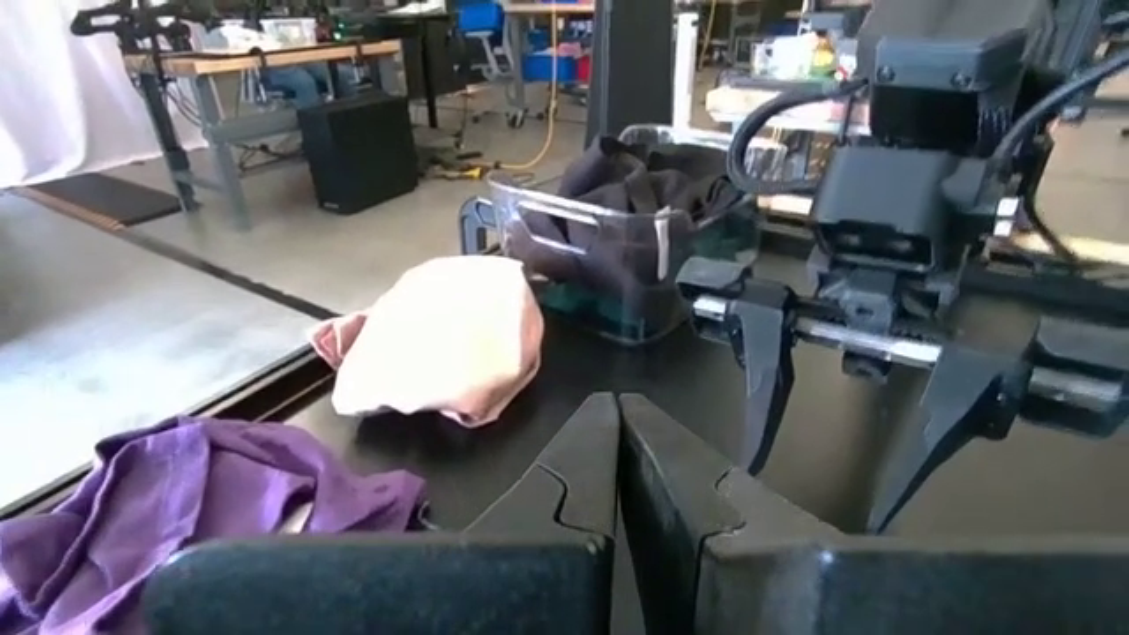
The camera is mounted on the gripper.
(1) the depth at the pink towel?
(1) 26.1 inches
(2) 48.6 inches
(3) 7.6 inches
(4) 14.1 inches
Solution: 4
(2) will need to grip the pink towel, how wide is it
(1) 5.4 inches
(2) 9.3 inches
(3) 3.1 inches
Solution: 1
